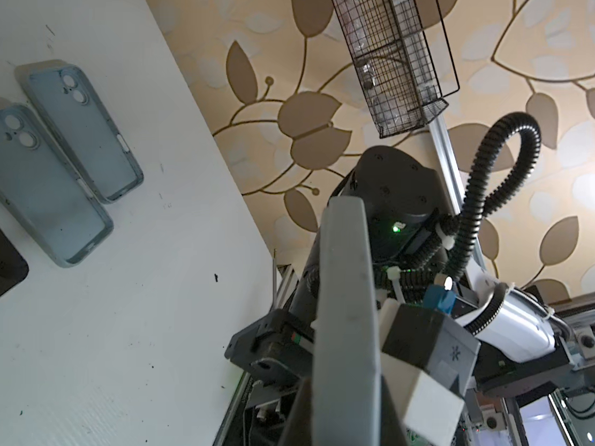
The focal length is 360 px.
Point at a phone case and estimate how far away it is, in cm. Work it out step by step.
Location: (5, 143)
Edge pixels: (4, 204), (62, 157)
Size in pixels = √((62 − 4)² + (204 − 157)²) = 75 px
Physical size ≈ 7.1 cm
Distance from the camera = focal length × physical size ÷ size in pixels = 360 × 7.1 ÷ 75 = 34.1 cm
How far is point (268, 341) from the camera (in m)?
0.203
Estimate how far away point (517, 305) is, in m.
0.393
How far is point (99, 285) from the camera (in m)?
0.384
